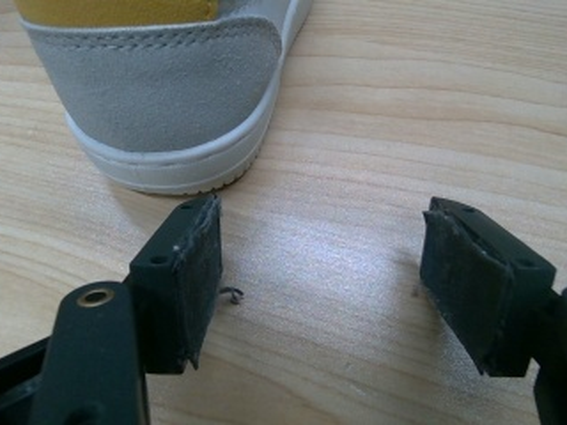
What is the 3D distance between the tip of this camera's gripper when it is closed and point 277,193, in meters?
0.02

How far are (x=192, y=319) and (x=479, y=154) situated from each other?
0.11m

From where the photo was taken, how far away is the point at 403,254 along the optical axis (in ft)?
0.36

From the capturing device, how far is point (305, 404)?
92 mm

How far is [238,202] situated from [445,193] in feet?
0.21

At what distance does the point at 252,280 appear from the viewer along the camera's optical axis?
10.7 cm

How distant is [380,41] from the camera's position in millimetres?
156

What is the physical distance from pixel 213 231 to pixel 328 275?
3.7cm

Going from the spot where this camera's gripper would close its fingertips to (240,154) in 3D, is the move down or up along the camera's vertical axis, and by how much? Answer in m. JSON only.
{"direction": "up", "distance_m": 0.023}

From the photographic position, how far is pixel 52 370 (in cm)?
4.9

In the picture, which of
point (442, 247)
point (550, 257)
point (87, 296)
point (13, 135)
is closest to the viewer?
point (87, 296)

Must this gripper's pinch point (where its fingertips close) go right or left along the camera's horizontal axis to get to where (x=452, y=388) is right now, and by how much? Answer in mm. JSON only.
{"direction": "right", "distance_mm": 30}

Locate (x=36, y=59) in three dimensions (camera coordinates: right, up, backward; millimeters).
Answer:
(-97, 60, -152)

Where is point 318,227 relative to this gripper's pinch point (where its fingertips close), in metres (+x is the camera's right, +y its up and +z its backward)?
(-0.001, 0.002, -0.003)

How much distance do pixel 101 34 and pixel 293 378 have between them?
0.285 ft

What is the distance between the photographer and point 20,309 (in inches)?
4.10

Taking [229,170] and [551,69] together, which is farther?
[551,69]

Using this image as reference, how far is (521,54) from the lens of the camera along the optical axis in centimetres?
15.1

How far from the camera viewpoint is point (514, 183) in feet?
0.40

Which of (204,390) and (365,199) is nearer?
(204,390)

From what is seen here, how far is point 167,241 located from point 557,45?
174mm

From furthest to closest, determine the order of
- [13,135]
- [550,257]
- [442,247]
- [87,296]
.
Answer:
[13,135], [550,257], [442,247], [87,296]

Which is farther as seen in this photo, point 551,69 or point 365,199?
point 551,69

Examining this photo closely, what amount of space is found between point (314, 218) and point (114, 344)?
0.07 metres

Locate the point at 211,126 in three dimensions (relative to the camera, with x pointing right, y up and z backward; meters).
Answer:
(-0.018, 0.022, -0.097)

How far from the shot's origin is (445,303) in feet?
0.27

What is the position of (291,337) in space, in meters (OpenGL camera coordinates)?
(0.002, -0.032, -0.100)
